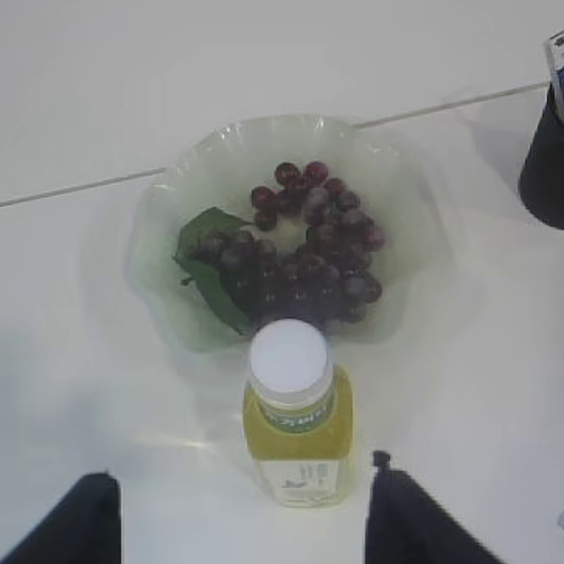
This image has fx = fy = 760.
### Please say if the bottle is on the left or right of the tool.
Right.

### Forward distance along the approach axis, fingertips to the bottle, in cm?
21.9 centimeters.

